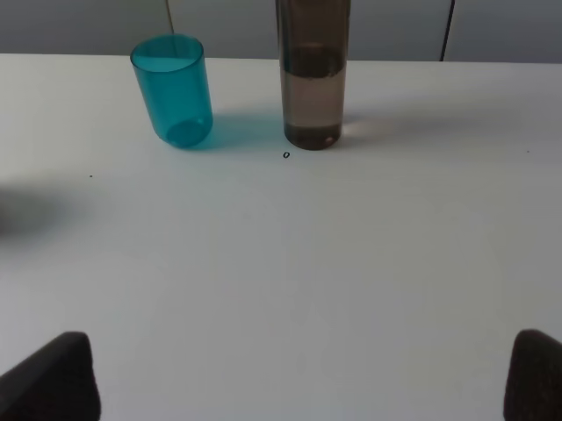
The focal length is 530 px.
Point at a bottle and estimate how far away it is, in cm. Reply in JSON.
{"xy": [313, 26], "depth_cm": 44.1}
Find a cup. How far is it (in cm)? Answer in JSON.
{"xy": [169, 61], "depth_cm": 54.7}
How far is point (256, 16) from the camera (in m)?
0.77
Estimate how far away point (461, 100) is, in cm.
59.3
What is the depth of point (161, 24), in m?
0.83
